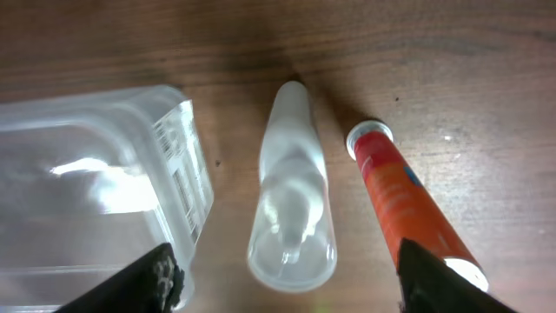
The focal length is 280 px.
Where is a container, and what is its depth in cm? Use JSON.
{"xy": [412, 220], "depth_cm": 11.7}
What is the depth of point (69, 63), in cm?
21.3
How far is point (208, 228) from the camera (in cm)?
27.5
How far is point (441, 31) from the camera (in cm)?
18.4
